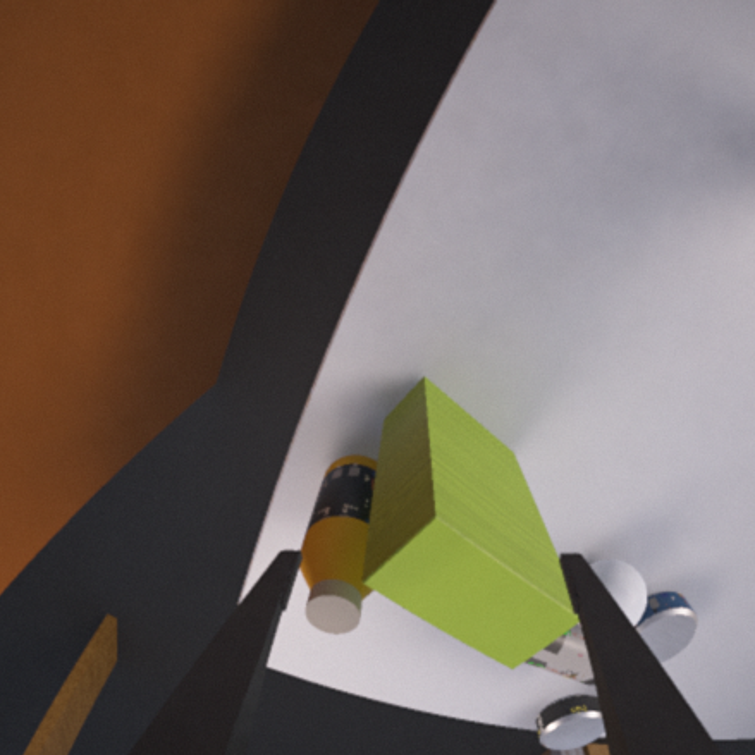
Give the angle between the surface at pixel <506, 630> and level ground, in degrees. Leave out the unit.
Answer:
0
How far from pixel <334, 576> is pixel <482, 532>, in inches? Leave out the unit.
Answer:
3.9
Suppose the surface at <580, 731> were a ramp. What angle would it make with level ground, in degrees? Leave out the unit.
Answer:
0
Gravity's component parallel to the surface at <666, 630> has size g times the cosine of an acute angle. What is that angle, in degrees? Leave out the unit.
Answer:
90
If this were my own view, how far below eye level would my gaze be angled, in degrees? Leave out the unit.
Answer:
73
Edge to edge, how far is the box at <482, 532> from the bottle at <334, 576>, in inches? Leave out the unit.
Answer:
1.2
